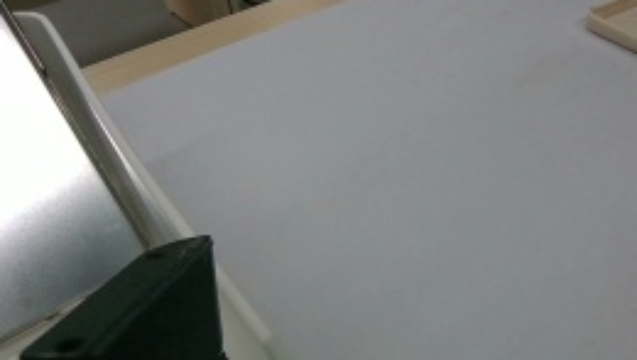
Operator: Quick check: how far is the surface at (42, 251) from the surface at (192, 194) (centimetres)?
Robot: around 7.8 centimeters
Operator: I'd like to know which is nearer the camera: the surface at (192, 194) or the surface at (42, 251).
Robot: the surface at (42, 251)
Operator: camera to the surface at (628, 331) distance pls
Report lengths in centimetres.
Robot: around 19.5 centimeters
